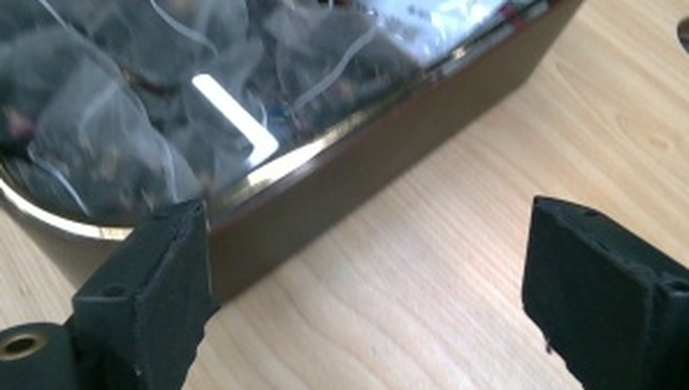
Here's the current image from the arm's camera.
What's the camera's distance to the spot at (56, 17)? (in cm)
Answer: Depth: 15.4 centimetres.
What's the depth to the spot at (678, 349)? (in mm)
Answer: Looks like 69 millimetres.
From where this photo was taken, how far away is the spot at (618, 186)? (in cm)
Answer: The camera is 23.3 centimetres from the spot at (618, 186).
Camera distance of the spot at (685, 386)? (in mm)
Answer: Looks like 70 millimetres.
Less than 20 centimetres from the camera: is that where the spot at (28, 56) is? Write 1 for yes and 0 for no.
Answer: 1
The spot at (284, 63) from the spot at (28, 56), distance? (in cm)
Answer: Around 7.6 centimetres, point to point.
